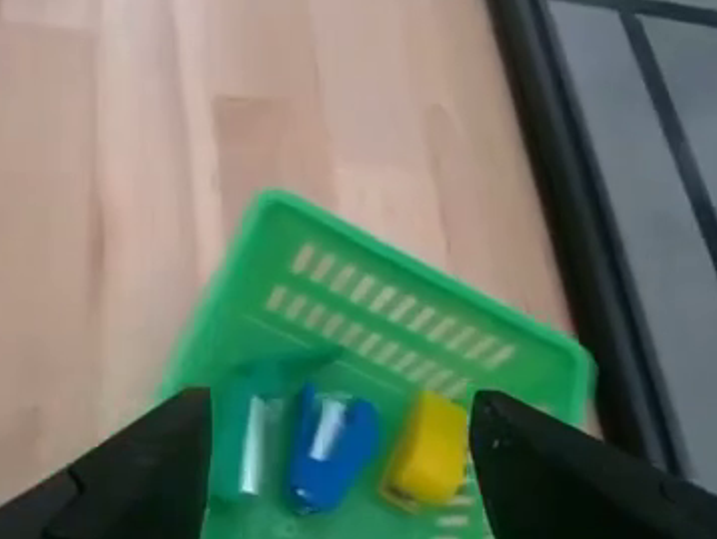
> how far the blue stapler at (337, 423) from gripper fingers
I need it in inches.
Approx. 4.0 inches
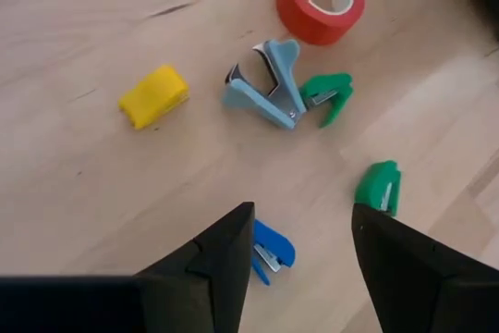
> how far the small blue stapler at (273, 246) from gripper fingers
I need it in inches.
Approx. 2.9 inches
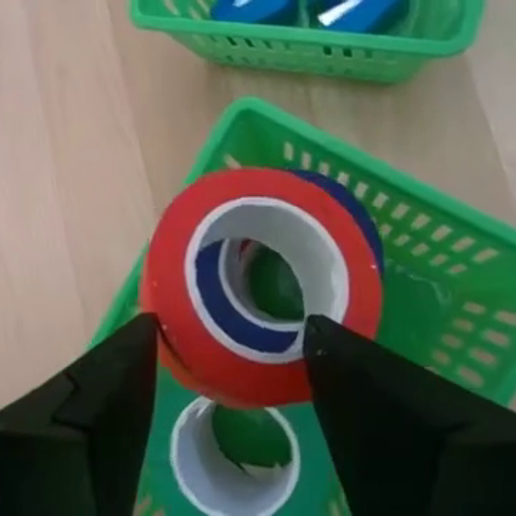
> how far the red tape roll from gripper fingers
I need it in inches.
Approx. 1.2 inches
